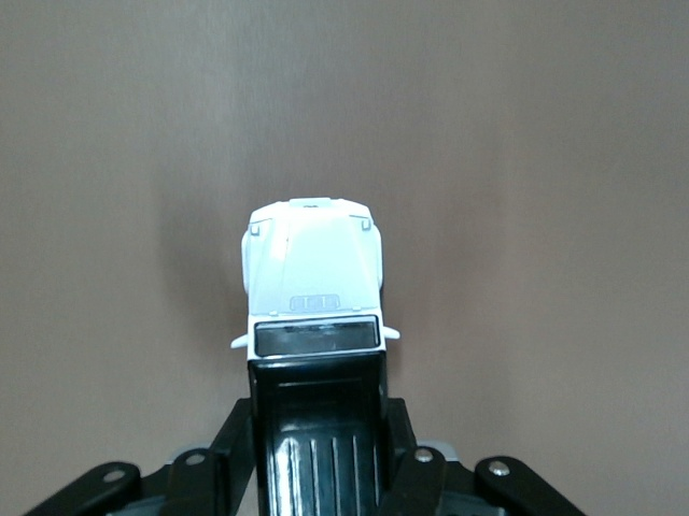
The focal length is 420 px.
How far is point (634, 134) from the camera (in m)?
0.189
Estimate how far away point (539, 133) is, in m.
0.184
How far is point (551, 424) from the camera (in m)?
0.191
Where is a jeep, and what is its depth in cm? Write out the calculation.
Pixel: (312, 269)
Edges: (248, 356), (384, 356)
Size in pixels = 384 − 248 = 136 px
True size ≈ 4.4 cm
Depth = focal length × true size / size in pixels = 420 × 4.4 / 136 = 13.6 cm
